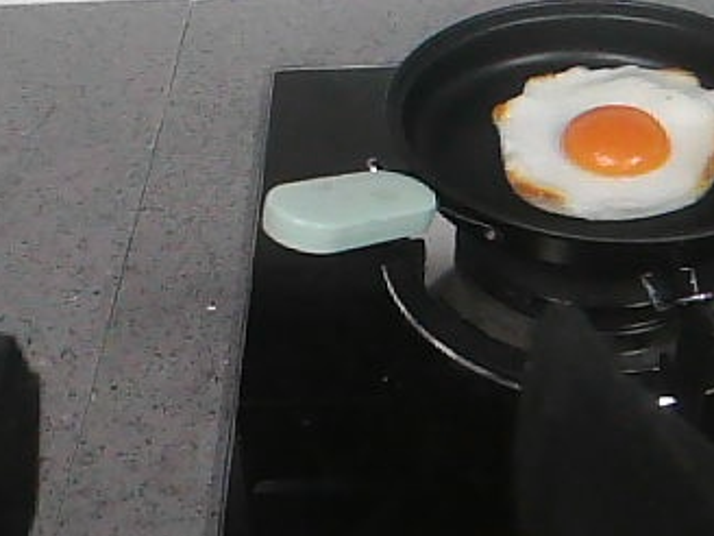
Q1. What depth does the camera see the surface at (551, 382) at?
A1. 11.9 cm

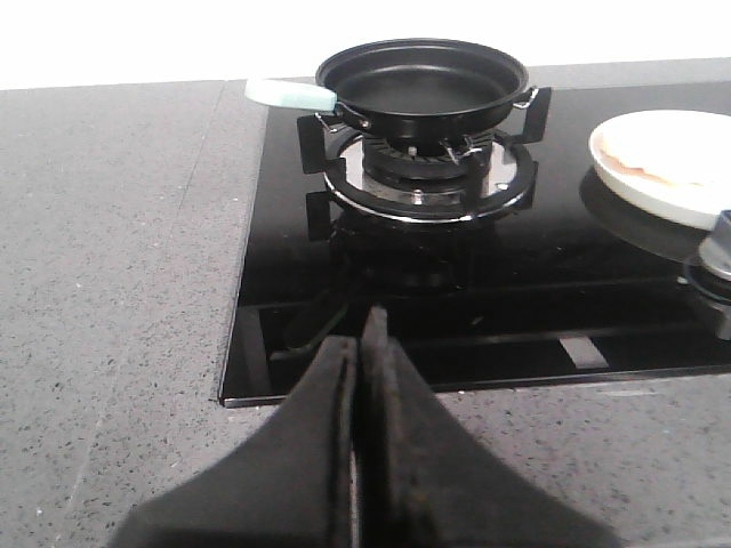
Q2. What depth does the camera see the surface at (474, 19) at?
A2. 68.4 cm

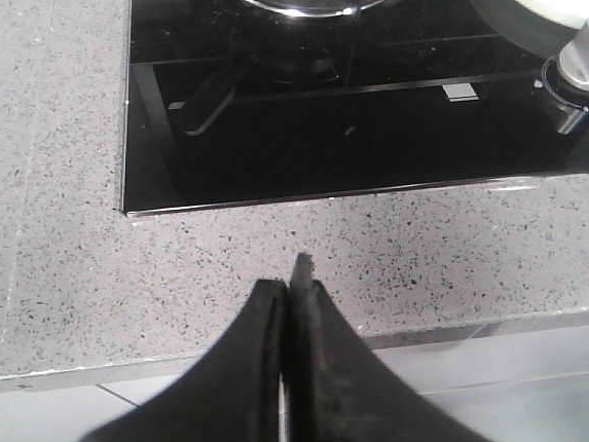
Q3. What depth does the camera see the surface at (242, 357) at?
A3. 8.5 cm

